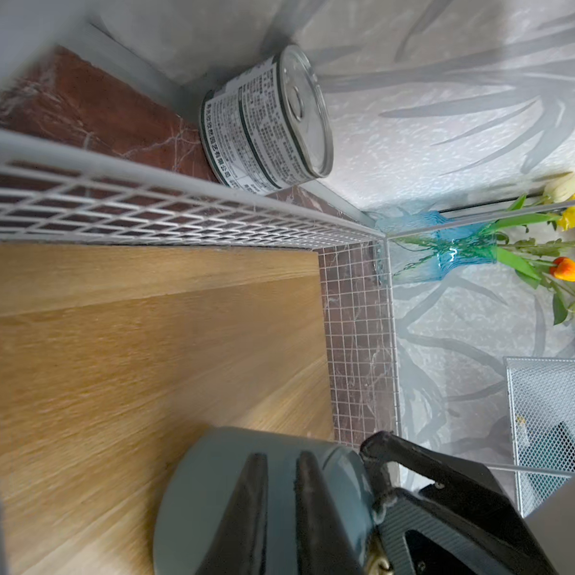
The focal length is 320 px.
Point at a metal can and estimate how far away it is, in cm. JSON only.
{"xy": [266, 134], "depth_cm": 18.8}
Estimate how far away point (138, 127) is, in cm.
16.5
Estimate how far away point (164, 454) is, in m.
0.151
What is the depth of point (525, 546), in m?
0.145
